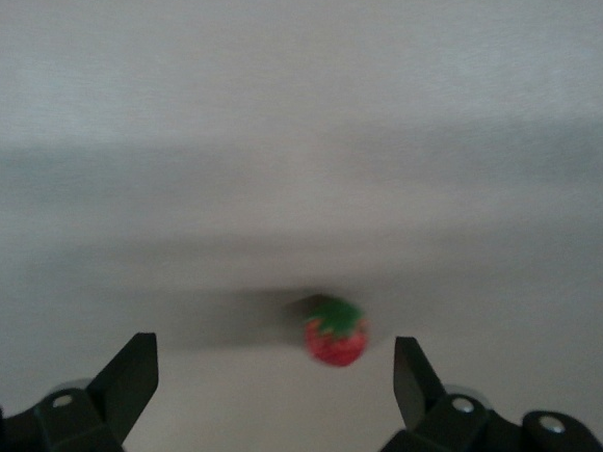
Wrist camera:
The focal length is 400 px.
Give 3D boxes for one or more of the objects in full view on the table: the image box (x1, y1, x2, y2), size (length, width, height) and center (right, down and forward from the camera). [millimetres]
1. red strawberry: [305, 298, 367, 367], [28, 23, 28], [16, 50, 201] mm

